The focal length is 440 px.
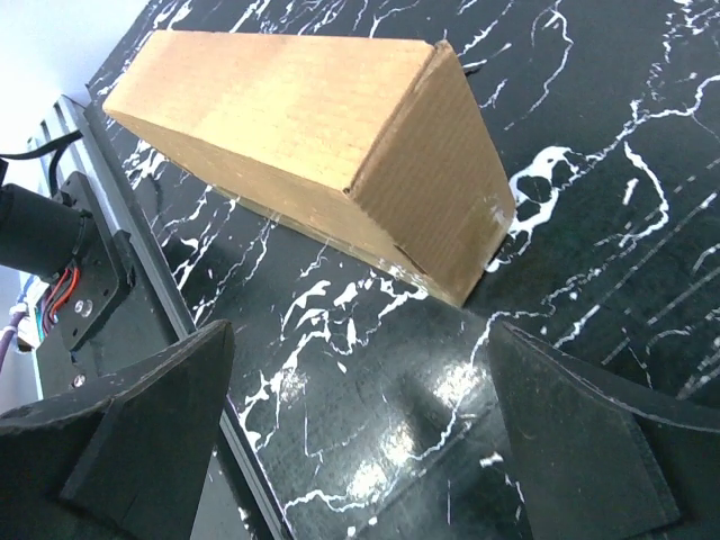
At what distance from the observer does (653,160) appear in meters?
0.167

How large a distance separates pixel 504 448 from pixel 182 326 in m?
0.211

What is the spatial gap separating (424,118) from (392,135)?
13 mm

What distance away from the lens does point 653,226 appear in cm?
15.9

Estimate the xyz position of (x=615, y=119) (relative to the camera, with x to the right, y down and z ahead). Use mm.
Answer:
(103, -64, 179)

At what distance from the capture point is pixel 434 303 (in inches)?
7.65

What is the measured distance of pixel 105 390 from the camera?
0.286 feet

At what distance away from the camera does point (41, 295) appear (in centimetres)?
40.3

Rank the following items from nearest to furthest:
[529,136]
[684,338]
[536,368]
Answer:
[536,368] → [684,338] → [529,136]

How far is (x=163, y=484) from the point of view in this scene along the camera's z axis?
0.097 metres

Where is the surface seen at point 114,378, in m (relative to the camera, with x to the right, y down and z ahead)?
(-0.055, 0.023, 0.096)

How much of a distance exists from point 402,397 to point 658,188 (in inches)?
5.06

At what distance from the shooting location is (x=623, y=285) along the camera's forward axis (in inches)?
6.21

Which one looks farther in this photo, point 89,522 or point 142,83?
point 142,83

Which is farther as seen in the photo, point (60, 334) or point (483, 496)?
point (60, 334)

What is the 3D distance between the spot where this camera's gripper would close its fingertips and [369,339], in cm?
5.8

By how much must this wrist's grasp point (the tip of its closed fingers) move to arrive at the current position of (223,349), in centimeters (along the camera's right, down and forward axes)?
(-4.2, 0.4, -1.1)

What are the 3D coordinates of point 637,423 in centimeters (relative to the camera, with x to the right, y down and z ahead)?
(4.3, 2.3, 6.8)

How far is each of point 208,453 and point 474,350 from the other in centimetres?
10.6

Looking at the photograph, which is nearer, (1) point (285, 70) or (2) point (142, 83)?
(1) point (285, 70)

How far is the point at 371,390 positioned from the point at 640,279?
11.5 cm

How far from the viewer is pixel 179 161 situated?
0.250 m

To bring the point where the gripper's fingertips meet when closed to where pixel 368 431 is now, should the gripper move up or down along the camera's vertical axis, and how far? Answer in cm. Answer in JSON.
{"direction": "down", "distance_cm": 4.8}

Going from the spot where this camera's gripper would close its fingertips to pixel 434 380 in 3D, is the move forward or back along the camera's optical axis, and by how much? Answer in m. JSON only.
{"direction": "forward", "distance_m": 0.033}

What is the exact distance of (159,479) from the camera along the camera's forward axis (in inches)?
3.76

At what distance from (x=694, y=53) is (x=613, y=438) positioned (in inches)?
6.88

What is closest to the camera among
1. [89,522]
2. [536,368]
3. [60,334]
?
[89,522]
